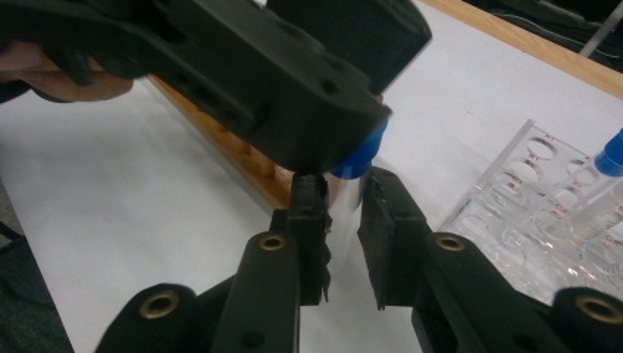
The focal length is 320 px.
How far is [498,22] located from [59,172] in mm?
559

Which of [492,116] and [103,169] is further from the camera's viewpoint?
[492,116]

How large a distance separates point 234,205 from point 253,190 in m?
0.018

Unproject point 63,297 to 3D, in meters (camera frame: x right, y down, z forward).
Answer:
(-0.150, 0.074, 0.193)

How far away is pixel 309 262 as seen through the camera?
7.8 centimetres

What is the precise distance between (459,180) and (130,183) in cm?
26.1

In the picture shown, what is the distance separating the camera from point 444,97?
1.059ft

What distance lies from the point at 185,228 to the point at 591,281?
9.08 inches

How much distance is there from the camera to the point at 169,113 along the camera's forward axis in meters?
0.288

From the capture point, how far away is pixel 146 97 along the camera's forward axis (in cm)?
29.9

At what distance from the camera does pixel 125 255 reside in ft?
0.689

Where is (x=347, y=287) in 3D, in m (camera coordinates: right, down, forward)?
(0.023, 0.072, 0.206)

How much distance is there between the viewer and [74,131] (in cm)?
27.1

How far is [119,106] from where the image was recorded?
29.1 centimetres

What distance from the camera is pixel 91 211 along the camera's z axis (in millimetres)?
228

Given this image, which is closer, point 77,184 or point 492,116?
point 77,184

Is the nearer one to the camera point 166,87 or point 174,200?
point 174,200
